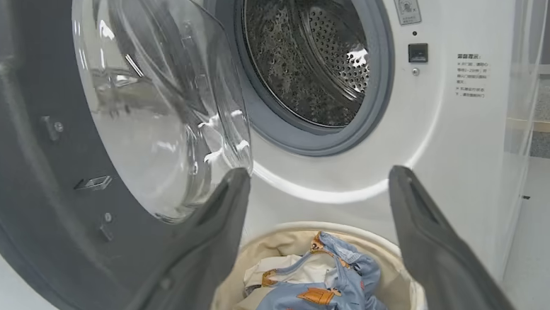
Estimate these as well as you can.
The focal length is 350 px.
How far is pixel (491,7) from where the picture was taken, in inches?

Around 11.6 inches.

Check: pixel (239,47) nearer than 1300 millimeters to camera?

Yes.

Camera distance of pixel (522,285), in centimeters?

Around 61.8 centimeters.

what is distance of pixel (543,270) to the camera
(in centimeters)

Around 63.1 centimeters.

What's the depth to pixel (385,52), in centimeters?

Around 40.1 centimeters.

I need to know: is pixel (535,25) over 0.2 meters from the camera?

Yes.

